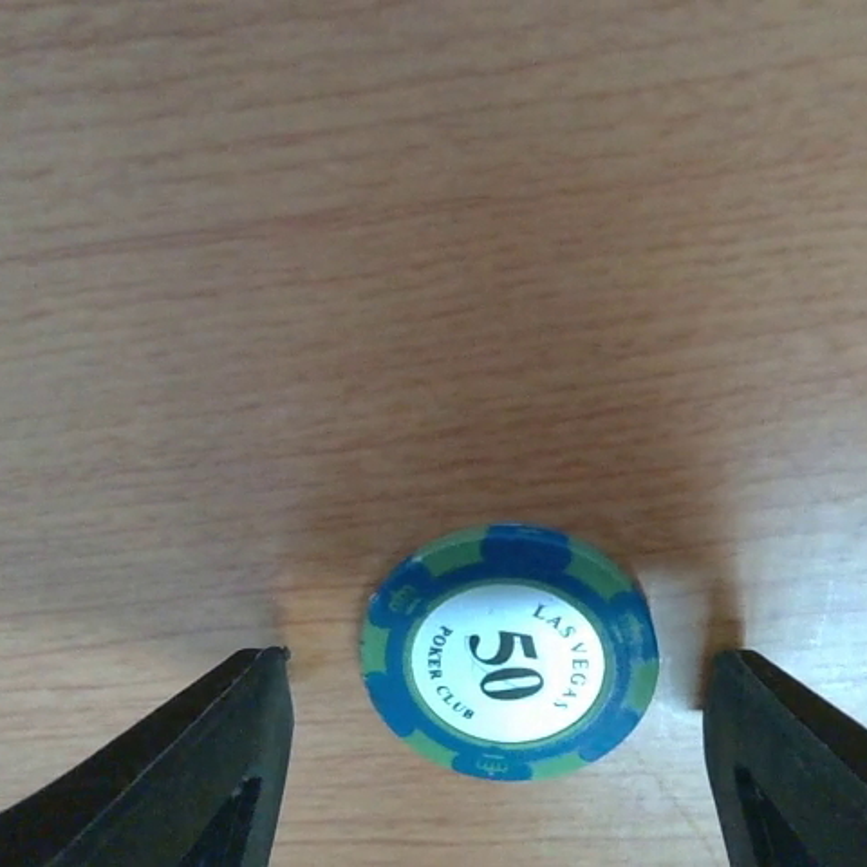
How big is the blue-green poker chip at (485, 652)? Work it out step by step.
Real span ≈ 3.9 cm
Edges: (362, 652), (656, 652)
Apparent span = 656 - 362 = 294 px
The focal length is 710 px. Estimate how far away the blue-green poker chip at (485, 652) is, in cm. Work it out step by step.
Distance = focal length × real span / apparent span = 710 × 3.9 / 294 = 9.4 cm
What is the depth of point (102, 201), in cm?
7.9
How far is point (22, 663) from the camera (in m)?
0.102
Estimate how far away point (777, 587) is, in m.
0.091
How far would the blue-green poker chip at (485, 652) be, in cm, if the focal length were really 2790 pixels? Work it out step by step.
Distance = focal length × real span / apparent span = 2790 × 3.9 / 294 = 37.0 cm
